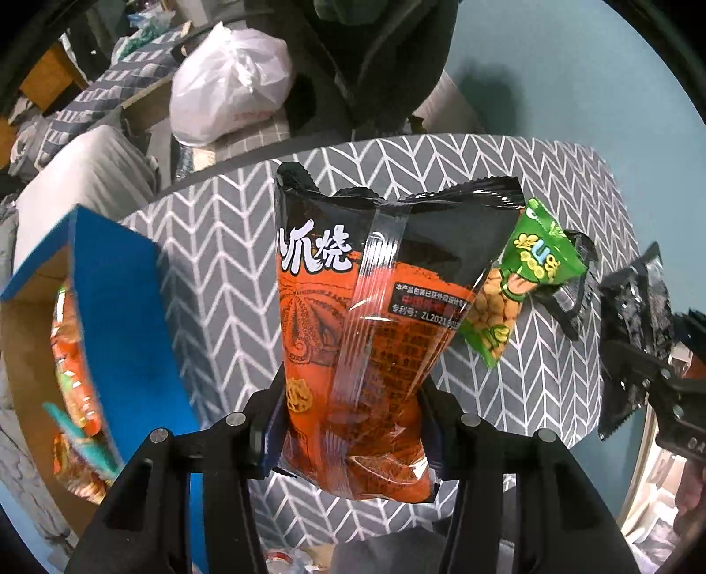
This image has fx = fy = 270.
estimated depth of point (154, 310):
19.0cm
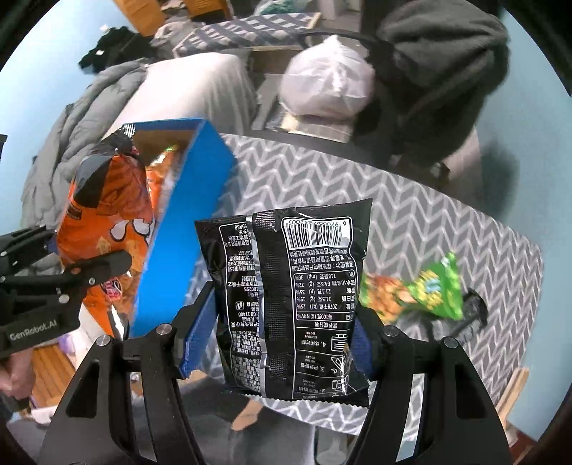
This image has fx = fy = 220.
estimated depth of point (211, 196):
31.8cm
